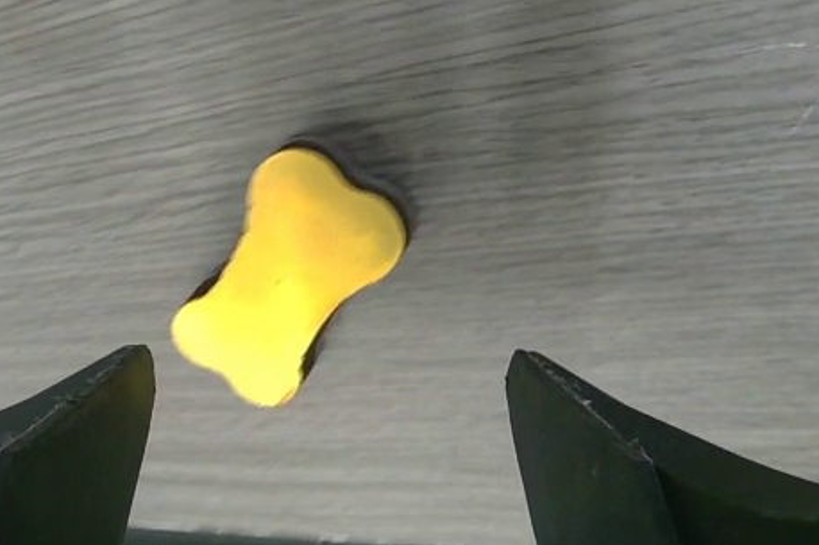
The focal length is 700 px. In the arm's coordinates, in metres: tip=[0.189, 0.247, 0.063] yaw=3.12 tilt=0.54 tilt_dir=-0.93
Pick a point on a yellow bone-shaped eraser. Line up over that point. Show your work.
Yellow bone-shaped eraser: pixel (290, 274)
Spot straight below the gripper: (387, 285)
Error right in the picture ≈ -0.018 m
Error up in the picture ≈ 0.009 m
Picture right, in the arm's axes = (cos(yaw), sin(yaw)) = (cos(3.12), sin(3.12)) = (-1.000, 0.022)
Picture up, in the arm's axes = (-sin(yaw), cos(yaw)) = (-0.022, -1.000)
Move = error right × picture right + error up × picture up = -0.018 × (-1.000, 0.022) + 0.009 × (-0.022, -1.000) = (0.018, -0.009) m
Target = tip + move = (0.189, 0.247) + (0.018, -0.009) = (0.207, 0.238) m
Distance to move = √(0.018² + (-0.009)²) = 0.02012 m
Lined up before the move (within 0.02 m)? 0.02012 ≥ 0.02, so no
